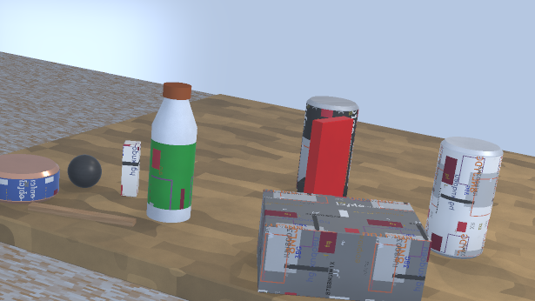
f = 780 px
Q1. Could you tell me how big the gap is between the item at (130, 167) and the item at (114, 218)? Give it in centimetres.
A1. 7.7

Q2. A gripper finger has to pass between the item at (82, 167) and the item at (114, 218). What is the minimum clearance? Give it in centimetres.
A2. 7.0

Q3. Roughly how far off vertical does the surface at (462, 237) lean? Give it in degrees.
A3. 0

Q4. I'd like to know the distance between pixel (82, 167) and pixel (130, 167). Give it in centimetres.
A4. 5.6

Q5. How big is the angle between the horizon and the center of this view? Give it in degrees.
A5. 15

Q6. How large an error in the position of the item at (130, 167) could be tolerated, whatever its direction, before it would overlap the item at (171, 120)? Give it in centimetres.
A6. 4.1

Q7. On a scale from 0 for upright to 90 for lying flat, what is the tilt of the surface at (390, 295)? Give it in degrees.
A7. 0

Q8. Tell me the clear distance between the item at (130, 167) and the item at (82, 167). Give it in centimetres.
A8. 2.6

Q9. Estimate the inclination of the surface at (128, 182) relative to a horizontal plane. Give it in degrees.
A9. 90

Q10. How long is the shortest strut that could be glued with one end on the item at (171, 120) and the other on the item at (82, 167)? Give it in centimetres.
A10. 8.4

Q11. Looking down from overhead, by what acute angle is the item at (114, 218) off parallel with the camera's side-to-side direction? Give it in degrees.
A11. 9

